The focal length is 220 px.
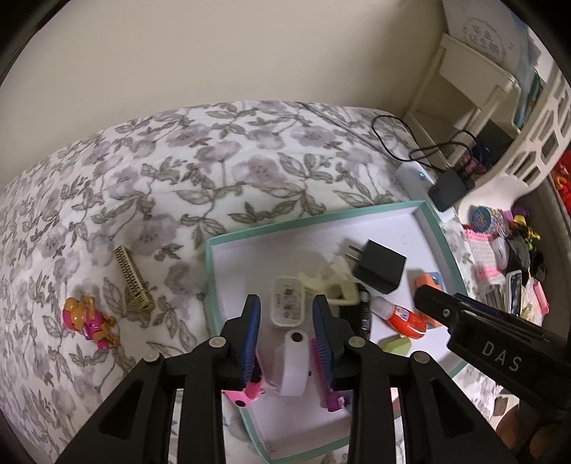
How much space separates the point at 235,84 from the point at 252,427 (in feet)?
1.73

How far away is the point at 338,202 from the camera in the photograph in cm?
27.5

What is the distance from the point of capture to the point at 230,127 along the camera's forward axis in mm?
320

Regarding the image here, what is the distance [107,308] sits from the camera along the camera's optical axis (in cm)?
18.4

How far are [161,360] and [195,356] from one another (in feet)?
0.04

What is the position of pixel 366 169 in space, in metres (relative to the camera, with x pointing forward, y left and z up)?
(0.309, -0.127, 0.118)

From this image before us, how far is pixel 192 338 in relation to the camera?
0.19 meters

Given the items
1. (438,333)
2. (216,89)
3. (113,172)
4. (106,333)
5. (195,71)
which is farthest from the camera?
(216,89)

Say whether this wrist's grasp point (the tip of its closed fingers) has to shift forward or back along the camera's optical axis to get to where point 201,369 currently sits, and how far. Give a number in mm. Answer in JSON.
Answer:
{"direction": "back", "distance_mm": 70}

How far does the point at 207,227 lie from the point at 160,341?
0.14 m

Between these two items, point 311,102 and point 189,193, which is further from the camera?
point 311,102

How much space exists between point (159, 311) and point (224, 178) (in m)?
0.18

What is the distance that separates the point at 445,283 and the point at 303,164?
26.6 cm

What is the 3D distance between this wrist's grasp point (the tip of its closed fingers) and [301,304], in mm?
47

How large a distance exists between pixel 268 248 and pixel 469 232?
1.208ft

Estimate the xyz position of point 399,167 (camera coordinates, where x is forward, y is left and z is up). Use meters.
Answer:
(0.302, -0.185, 0.126)

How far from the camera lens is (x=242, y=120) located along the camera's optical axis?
33.2 centimetres

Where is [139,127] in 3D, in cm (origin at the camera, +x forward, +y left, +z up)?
(31.2, 28.5, 23.1)

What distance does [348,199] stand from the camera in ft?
0.92

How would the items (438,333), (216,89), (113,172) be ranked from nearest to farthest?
1. (438,333)
2. (113,172)
3. (216,89)

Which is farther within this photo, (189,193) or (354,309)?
(189,193)

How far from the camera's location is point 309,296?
0.640ft

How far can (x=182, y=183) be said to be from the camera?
26.3cm

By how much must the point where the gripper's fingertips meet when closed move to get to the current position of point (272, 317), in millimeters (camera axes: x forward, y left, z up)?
(37, 9, -22)

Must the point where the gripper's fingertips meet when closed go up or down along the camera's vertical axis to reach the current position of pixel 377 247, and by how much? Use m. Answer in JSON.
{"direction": "up", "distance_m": 0.033}

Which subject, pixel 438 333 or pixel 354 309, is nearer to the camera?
pixel 354 309

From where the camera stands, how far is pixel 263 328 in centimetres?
20.1
